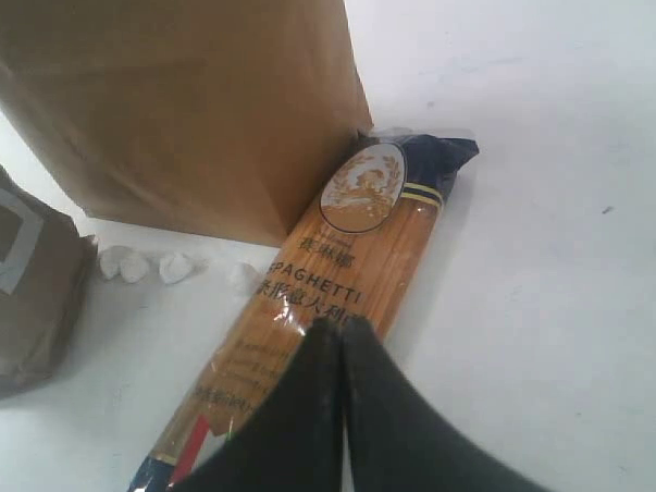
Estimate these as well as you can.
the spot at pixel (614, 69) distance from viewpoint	15.3 inches.
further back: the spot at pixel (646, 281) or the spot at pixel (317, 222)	The spot at pixel (317, 222).
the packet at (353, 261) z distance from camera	11.8 inches.
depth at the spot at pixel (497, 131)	14.9 inches.
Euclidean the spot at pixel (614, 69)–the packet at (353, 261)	10.1 inches.
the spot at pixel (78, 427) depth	11.8 inches.
